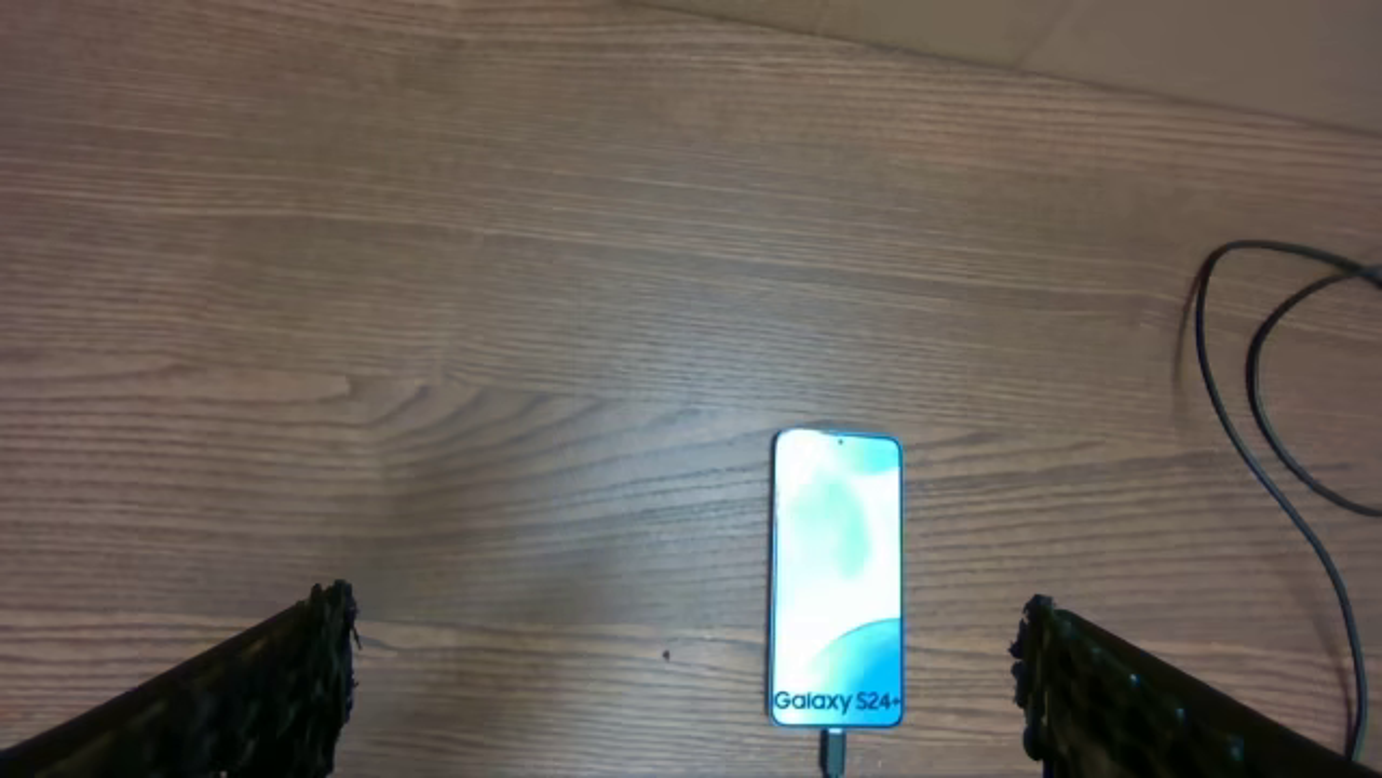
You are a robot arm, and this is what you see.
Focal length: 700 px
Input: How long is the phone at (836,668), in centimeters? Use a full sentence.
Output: The estimate for the length of the phone at (836,668) is 15.6 cm.
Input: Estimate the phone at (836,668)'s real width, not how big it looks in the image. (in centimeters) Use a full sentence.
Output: A grasp on the phone at (836,668) requires a jaw opening of about 7.3 cm.
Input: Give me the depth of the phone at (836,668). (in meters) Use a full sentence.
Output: The estimated depth of the phone at (836,668) from the camera is 0.373 m.
